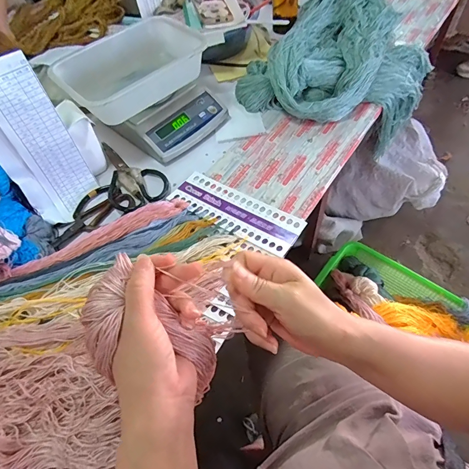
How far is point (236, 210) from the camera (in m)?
0.600
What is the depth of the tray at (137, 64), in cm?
71.2
